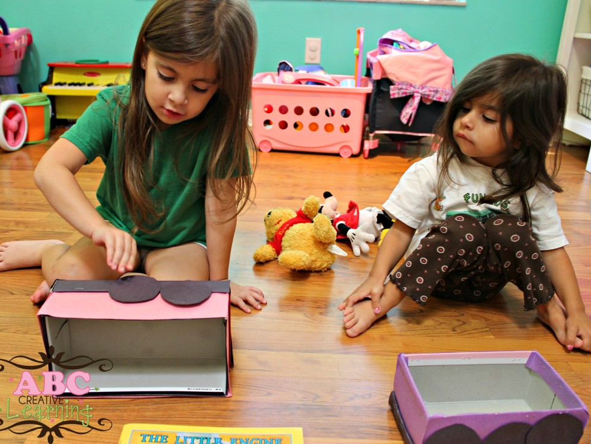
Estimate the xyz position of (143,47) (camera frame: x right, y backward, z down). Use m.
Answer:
(-0.24, -0.86, -0.28)

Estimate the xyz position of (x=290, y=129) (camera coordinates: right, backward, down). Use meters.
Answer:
(-0.02, -2.21, -0.38)

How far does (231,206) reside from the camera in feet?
3.40

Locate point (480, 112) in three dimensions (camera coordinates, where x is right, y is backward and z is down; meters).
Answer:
(0.34, -0.98, -0.20)

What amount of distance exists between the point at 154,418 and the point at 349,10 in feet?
6.86

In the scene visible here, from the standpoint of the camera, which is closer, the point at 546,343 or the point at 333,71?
the point at 546,343

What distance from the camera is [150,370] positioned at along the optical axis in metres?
0.83

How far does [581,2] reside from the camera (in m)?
2.28

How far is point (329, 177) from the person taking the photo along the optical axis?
6.31 feet

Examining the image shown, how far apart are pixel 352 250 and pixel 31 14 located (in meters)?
2.03

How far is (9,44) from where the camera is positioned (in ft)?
7.45

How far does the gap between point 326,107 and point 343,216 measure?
86cm

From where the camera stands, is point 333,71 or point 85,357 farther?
point 333,71

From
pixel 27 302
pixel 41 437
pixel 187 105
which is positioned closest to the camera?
pixel 41 437

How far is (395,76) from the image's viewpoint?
6.74 feet

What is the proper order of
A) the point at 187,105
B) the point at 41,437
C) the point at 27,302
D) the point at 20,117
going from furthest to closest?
the point at 20,117 → the point at 27,302 → the point at 187,105 → the point at 41,437

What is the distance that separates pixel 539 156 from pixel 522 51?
1.67 m

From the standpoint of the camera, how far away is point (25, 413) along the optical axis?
0.76m

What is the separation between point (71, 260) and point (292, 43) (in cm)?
177

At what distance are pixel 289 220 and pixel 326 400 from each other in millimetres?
542

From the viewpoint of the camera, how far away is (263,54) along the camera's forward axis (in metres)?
2.48

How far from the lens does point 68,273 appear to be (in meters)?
0.96

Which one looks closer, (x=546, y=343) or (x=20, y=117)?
(x=546, y=343)
